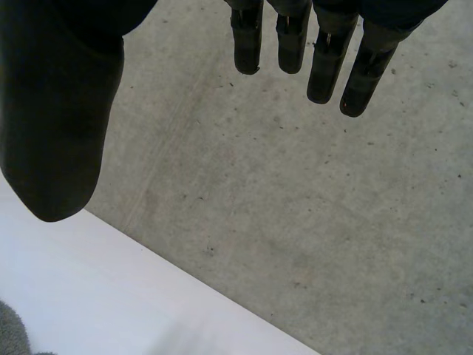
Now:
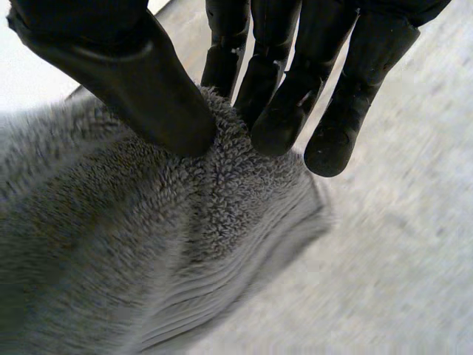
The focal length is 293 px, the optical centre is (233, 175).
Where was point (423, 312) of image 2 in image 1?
[384, 143]
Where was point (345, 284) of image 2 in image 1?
[319, 138]
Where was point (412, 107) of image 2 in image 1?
out of view
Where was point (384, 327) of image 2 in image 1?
[355, 163]
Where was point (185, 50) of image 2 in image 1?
out of view
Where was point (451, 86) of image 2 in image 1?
out of view
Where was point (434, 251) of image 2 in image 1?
[390, 89]
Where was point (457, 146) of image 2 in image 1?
out of view
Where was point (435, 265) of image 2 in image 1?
[392, 101]
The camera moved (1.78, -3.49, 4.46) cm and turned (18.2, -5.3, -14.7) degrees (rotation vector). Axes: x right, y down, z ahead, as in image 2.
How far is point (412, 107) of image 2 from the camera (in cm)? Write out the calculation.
In image 1: out of view, so can't triangulate
Estimated depth ≈ 62.3 cm
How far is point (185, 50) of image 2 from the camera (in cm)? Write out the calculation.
In image 1: out of view, so can't triangulate
Estimated depth ≈ 82.4 cm
